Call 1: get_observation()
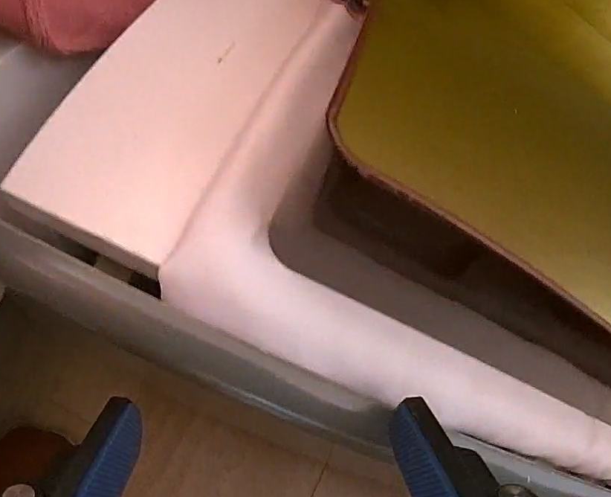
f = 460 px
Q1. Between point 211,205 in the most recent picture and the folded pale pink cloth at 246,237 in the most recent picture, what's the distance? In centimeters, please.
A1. Point 211,205 in the most recent picture and the folded pale pink cloth at 246,237 in the most recent picture sit about 1.7 centimeters from each other.

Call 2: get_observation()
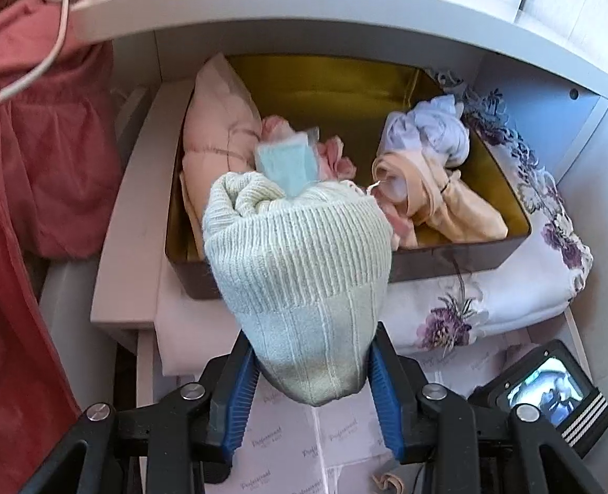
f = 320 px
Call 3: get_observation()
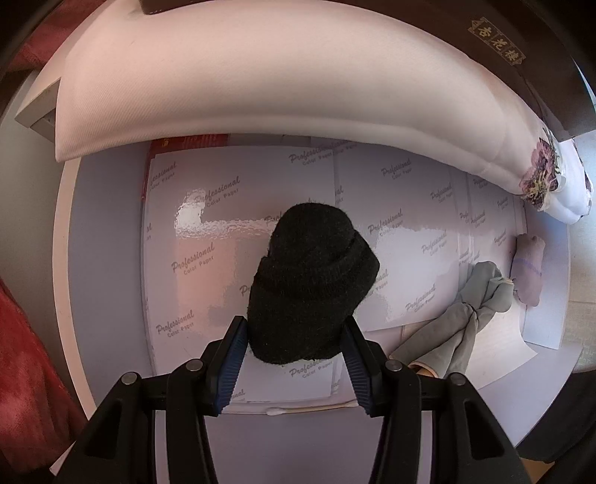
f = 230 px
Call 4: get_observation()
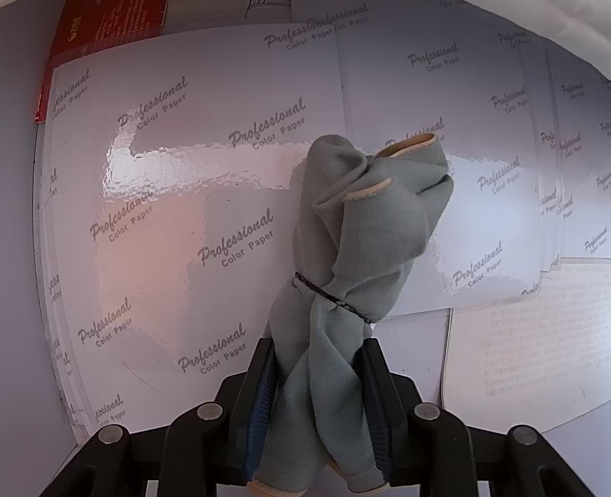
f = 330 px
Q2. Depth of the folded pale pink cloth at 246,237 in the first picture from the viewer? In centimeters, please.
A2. Relative to the camera, the folded pale pink cloth at 246,237 in the first picture sits at a depth of 14.9 centimeters.

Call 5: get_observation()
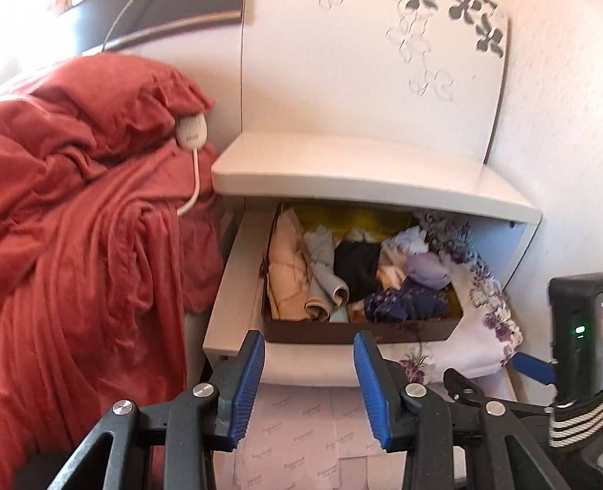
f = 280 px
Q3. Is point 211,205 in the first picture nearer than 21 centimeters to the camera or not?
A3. yes

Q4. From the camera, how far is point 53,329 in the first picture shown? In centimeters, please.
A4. The z-distance from the camera to point 53,329 in the first picture shown is 38.2 centimeters.

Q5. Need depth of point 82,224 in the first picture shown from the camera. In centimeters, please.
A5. Measured from the camera, point 82,224 in the first picture shown is 14.0 centimeters away.

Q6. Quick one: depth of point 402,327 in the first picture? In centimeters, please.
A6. The distance between the camera and point 402,327 in the first picture comes out to 14.8 centimeters.

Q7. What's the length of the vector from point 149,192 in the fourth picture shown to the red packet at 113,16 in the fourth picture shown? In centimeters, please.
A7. The actual distance between point 149,192 in the fourth picture shown and the red packet at 113,16 in the fourth picture shown is close to 9.8 centimeters.

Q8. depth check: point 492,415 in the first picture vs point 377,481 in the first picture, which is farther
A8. Measured from the camera, the farther of point 492,415 in the first picture and point 377,481 in the first picture is point 377,481 in the first picture.

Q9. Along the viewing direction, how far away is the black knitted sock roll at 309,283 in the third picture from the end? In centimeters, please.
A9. Looking through the camera, the black knitted sock roll at 309,283 in the third picture from the end is about 9.6 centimeters away.

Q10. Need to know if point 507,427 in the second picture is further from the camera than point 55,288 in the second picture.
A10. no

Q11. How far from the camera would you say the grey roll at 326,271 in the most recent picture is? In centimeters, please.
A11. The range from the camera to the grey roll at 326,271 in the most recent picture is 35.7 centimeters.

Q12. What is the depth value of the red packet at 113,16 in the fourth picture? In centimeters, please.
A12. The depth of the red packet at 113,16 in the fourth picture is 11.4 centimeters.

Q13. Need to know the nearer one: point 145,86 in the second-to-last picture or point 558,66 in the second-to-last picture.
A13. Of point 145,86 in the second-to-last picture and point 558,66 in the second-to-last picture, the shallower in depth is point 145,86 in the second-to-last picture.

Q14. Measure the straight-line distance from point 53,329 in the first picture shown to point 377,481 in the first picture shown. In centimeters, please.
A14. The segment joining point 53,329 in the first picture shown and point 377,481 in the first picture shown has a length of 34.4 centimeters.

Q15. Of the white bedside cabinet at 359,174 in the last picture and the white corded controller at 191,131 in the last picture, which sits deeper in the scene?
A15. Measured from the camera, the farther of the white bedside cabinet at 359,174 in the last picture and the white corded controller at 191,131 in the last picture is the white corded controller.

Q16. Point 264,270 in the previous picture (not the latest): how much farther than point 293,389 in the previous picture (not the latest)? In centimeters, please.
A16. The depth of point 264,270 in the previous picture (not the latest) exceeds that of point 293,389 in the previous picture (not the latest) by 3.3 centimeters.

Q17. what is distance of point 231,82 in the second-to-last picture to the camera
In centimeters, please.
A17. The picture puts point 231,82 in the second-to-last picture at a depth of 12.5 centimeters.

